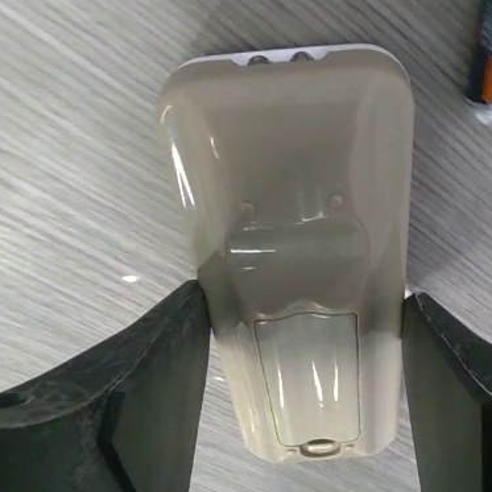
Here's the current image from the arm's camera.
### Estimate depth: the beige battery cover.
Around 10.7cm.

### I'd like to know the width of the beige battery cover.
Around 4.7cm.

